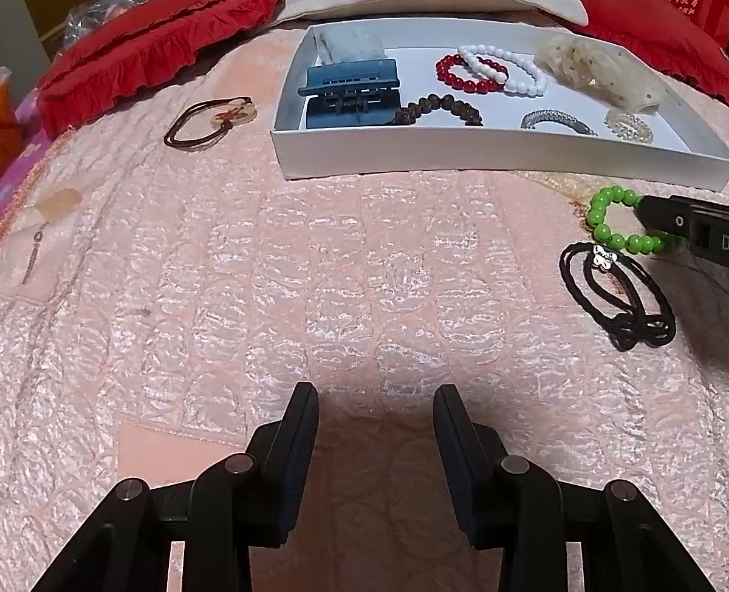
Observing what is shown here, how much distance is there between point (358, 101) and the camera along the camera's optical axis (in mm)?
220

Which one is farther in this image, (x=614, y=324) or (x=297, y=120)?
(x=297, y=120)

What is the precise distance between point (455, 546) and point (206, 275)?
0.160 metres

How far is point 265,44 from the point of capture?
32.3 centimetres

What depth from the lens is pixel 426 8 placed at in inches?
14.47

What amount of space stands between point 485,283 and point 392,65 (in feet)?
0.558

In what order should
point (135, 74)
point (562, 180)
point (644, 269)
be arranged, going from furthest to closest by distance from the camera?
1. point (135, 74)
2. point (562, 180)
3. point (644, 269)

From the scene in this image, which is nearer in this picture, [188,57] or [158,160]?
[158,160]

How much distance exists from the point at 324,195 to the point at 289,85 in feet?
0.309

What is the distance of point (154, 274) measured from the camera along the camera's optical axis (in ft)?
0.579

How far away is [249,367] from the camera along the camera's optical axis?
5.71 inches

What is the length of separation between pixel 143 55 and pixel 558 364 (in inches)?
17.38

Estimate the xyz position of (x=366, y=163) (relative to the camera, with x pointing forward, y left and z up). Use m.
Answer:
(0.196, -0.001, 0.073)

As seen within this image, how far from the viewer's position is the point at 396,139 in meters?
0.182

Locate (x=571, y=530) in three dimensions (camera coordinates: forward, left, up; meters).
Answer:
(0.061, -0.045, -0.051)

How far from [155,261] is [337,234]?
102 millimetres

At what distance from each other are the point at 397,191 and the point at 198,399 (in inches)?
5.51

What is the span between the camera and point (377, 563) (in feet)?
0.334

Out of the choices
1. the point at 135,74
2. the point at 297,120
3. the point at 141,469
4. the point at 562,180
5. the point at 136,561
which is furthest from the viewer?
the point at 135,74

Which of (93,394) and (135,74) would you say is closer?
(93,394)

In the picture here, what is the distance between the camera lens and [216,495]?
0.066m

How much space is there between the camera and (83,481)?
11.7 cm

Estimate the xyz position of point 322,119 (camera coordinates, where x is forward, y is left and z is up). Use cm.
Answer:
(22.6, 2.8, 11.6)
